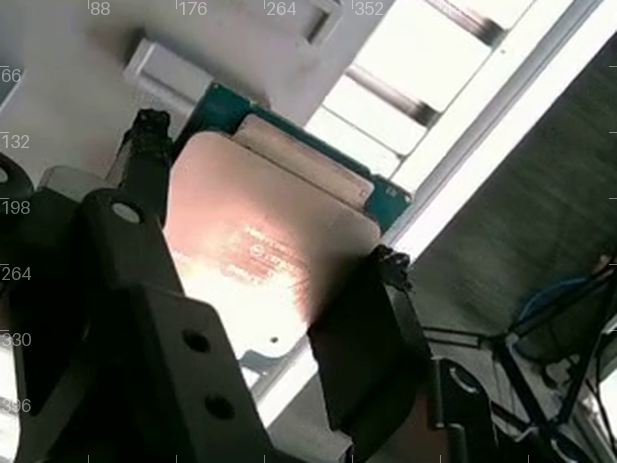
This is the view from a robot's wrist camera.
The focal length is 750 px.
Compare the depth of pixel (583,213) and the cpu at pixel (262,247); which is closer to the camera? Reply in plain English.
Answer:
The cpu at pixel (262,247) is nearer.
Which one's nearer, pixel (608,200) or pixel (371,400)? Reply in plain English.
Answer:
I'd say pixel (371,400).
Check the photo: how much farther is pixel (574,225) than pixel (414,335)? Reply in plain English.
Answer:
About 124.1 centimeters further away.
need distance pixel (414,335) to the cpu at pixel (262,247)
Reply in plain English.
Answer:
About 3.3 centimeters.
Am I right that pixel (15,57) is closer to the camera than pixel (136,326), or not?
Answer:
No.
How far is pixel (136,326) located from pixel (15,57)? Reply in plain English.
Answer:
Approximately 23.6 centimeters.
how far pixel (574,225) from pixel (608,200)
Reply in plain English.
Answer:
My estimate is 6.6 centimeters.
